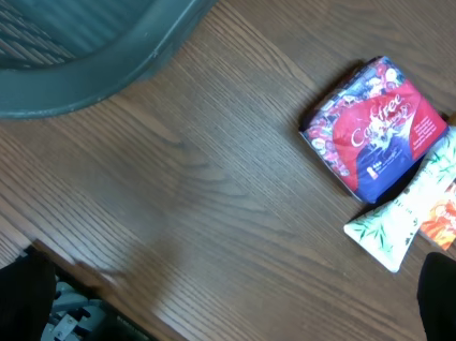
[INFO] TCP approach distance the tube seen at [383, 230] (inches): 9.9
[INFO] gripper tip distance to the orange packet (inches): 17.0
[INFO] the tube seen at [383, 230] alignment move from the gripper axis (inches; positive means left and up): (-7.0, -7.5)
